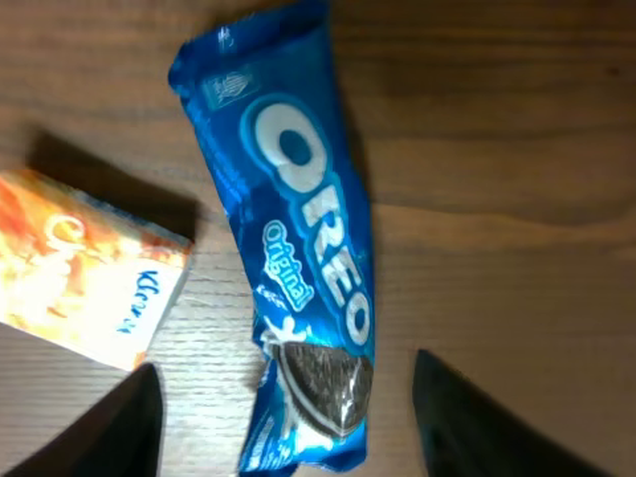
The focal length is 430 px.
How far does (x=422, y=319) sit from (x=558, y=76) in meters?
0.112

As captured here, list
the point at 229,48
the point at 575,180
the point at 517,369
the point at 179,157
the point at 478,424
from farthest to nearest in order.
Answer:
the point at 517,369 → the point at 575,180 → the point at 179,157 → the point at 229,48 → the point at 478,424

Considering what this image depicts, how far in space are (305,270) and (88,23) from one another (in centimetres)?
12.0

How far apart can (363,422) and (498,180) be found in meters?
0.110

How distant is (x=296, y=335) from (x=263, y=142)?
0.063 metres

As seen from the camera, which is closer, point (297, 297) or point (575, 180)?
point (297, 297)

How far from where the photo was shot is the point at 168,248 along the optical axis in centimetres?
15.2

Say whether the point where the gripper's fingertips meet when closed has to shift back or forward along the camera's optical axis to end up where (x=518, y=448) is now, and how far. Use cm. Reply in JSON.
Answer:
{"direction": "back", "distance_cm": 3.5}

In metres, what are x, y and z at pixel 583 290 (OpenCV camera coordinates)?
(0.117, 0.023, 0.202)

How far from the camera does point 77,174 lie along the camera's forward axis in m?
0.162

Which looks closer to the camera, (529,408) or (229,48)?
(229,48)

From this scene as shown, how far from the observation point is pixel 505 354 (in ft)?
0.674

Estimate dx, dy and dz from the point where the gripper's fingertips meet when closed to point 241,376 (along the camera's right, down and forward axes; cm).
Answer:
(-2.5, 2.8, 9.9)

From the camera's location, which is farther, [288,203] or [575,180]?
[575,180]

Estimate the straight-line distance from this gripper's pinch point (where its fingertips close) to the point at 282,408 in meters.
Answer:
0.049

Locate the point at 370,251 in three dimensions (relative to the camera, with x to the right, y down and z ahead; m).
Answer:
(0.018, 0.005, 0.159)

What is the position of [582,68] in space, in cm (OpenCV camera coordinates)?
(10.2, -6.6, 17.6)

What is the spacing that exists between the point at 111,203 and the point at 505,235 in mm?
164

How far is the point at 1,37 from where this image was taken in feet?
0.479

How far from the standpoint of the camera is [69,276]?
144 millimetres

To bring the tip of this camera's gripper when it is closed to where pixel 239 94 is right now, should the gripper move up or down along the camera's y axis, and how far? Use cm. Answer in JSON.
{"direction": "up", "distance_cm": 7.9}

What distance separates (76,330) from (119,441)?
0.099 metres

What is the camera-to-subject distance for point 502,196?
0.609 feet

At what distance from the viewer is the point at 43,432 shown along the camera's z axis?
0.618ft

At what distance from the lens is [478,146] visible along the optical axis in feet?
0.587

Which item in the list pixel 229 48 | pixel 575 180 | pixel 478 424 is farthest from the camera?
pixel 575 180

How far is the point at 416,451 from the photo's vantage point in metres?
0.214
